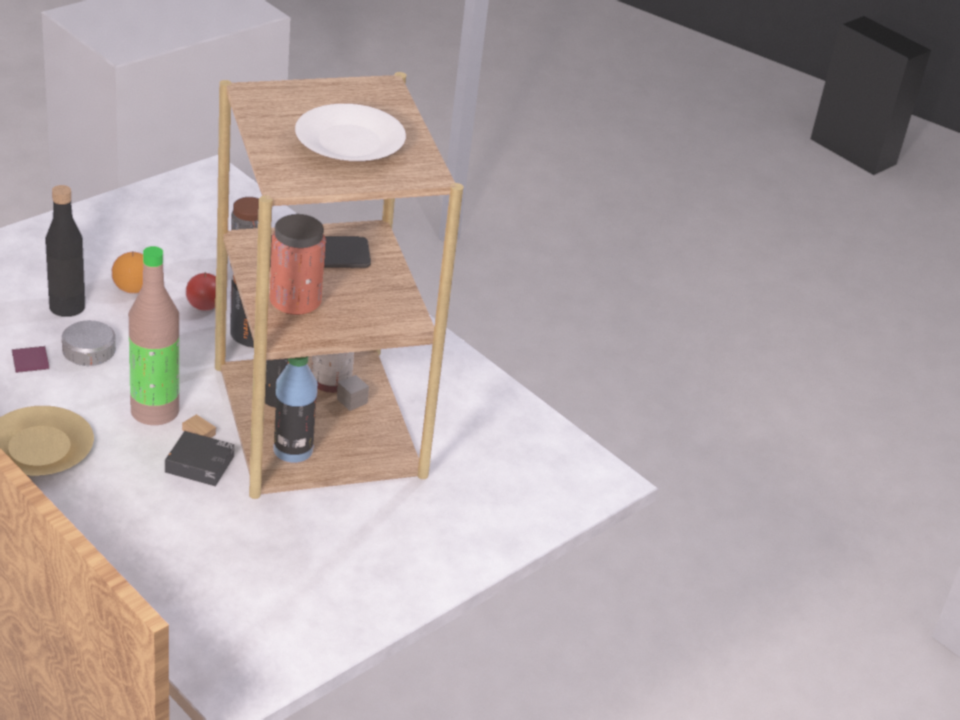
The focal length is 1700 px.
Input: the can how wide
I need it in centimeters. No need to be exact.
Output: It's about 8 cm across.
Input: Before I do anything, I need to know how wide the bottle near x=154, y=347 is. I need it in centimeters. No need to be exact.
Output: That'd be about 7 cm.
